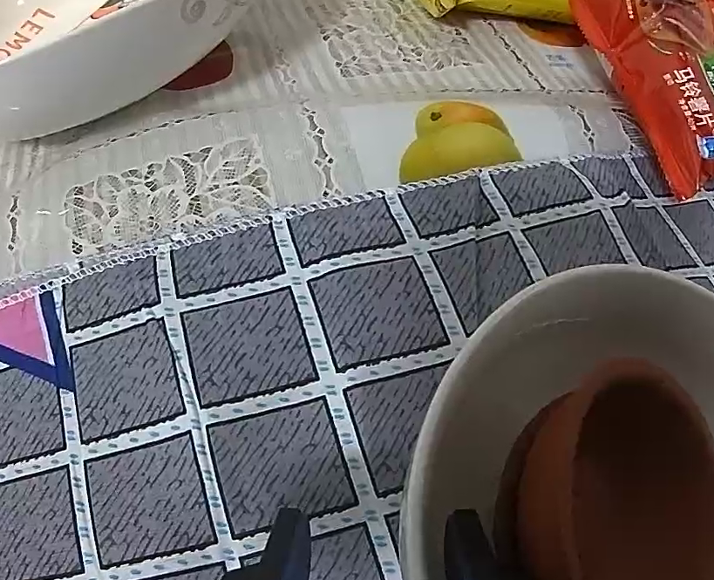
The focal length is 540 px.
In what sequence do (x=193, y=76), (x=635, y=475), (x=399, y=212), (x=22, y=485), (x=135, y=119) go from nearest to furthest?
1. (x=635, y=475)
2. (x=22, y=485)
3. (x=399, y=212)
4. (x=135, y=119)
5. (x=193, y=76)

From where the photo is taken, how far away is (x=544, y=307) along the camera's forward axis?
0.114 metres

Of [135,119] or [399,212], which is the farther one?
[135,119]

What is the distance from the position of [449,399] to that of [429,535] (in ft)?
0.084

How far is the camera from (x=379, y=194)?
19.7 cm

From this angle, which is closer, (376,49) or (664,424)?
(664,424)

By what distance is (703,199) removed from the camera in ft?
0.731

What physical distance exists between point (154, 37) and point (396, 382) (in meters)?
0.152

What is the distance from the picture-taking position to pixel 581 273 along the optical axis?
4.51 inches

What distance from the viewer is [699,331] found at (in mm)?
121

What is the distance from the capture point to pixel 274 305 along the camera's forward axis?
0.173m

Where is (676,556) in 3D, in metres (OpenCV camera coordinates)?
(0.076, 0.060, 0.099)

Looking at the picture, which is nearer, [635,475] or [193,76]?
[635,475]

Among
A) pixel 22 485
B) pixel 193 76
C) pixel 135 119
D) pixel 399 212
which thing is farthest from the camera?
pixel 193 76

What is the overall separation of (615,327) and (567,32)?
0.247 meters

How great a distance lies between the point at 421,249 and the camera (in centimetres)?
18.5

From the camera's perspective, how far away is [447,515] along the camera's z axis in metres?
0.097

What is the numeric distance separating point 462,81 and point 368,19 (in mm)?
70

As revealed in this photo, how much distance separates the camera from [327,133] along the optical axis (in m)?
0.210

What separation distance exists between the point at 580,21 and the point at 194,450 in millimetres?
255

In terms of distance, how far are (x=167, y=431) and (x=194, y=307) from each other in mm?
42

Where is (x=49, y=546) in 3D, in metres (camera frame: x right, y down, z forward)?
(-0.094, 0.072, 0.128)

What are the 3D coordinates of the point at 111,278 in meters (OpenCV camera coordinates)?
(-0.085, -0.007, 0.174)
